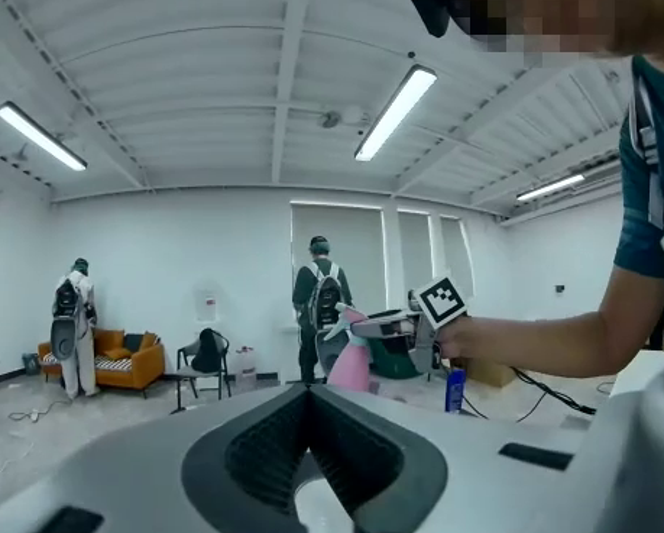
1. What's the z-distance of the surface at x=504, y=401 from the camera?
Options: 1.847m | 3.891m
1.847m
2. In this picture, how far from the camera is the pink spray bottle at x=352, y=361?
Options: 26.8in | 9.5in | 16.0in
16.0in
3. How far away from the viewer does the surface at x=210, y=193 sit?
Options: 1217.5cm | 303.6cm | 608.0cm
303.6cm
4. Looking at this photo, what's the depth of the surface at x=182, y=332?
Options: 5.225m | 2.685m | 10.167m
2.685m
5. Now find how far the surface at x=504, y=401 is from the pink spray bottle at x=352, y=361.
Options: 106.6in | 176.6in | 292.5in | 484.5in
106.6in
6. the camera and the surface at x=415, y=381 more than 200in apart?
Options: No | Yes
No
